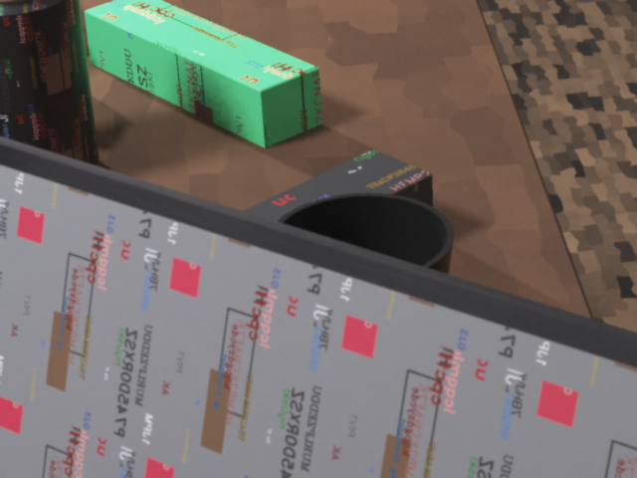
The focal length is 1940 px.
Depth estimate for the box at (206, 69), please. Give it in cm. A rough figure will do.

119 cm

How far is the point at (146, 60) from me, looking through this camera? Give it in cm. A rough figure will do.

124 cm

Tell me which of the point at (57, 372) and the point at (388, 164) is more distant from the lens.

The point at (388, 164)

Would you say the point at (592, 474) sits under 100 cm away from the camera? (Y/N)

Y

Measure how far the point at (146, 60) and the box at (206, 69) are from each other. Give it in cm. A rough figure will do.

7 cm

